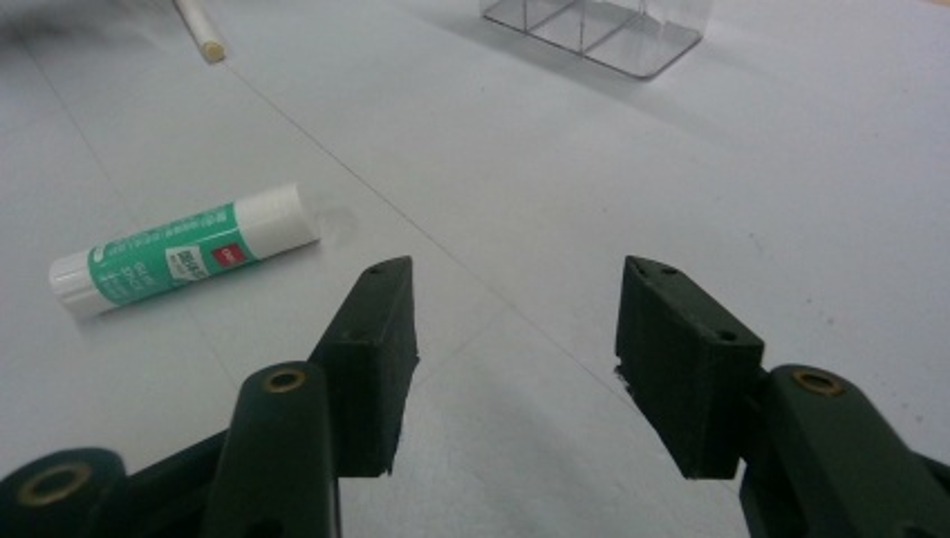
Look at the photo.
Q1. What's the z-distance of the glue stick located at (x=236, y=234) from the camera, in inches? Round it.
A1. 7 in

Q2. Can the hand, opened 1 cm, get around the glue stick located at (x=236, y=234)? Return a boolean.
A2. false

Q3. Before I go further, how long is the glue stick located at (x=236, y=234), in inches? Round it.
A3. 4 in

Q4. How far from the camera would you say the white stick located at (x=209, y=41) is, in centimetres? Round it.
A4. 31 cm

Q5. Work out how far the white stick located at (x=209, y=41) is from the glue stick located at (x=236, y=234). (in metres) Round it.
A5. 0.20 m

